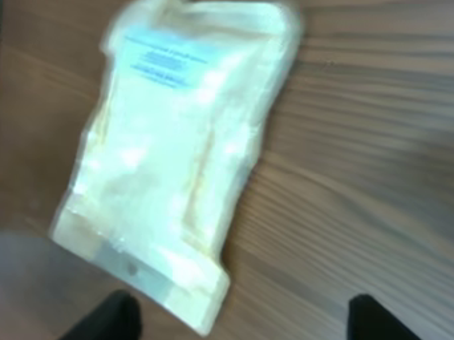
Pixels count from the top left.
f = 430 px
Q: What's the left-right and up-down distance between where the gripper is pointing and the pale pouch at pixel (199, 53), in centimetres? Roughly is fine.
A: 3 to the left, 2 up
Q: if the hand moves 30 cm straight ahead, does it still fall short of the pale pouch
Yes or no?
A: no
